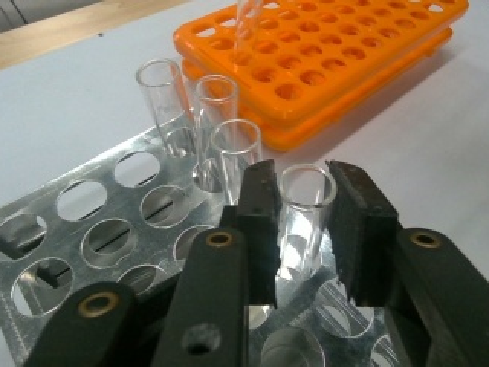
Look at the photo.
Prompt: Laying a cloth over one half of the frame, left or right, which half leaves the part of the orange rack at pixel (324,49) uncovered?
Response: Left.

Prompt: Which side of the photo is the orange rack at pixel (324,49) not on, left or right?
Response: Left.

